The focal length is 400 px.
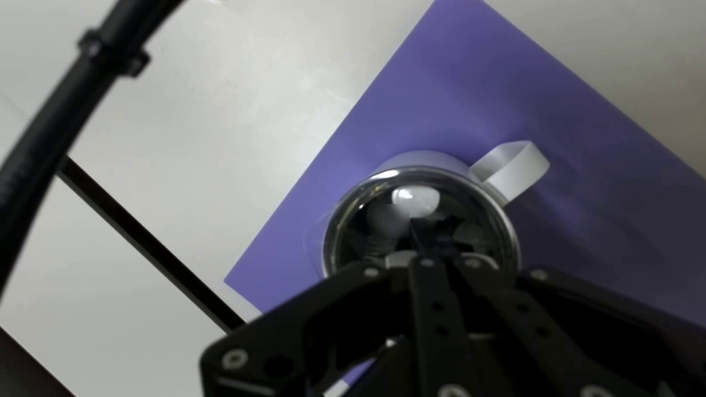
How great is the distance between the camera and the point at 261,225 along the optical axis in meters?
0.29

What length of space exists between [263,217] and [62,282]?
19.1cm

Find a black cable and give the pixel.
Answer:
(60, 116)

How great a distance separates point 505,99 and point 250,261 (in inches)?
8.19

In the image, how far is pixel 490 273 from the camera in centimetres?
12.3

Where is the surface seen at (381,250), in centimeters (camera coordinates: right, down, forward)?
(1.2, 2.3, 18.8)

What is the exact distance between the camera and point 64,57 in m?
0.29

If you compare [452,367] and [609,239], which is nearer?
[452,367]

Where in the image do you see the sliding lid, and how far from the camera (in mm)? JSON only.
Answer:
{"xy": [359, 235], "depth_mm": 185}

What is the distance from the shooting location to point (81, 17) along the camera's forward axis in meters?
0.29

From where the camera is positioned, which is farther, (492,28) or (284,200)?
(284,200)

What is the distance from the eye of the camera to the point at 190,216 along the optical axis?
0.998 ft

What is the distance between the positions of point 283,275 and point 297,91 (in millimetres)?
133

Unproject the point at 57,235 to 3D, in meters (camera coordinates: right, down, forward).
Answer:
(-0.241, 0.028, 0.328)

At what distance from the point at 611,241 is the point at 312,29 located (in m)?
0.23

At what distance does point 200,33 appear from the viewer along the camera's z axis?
0.899 ft

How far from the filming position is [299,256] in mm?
294

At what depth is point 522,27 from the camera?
9.38 inches

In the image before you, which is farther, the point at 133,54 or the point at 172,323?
the point at 172,323
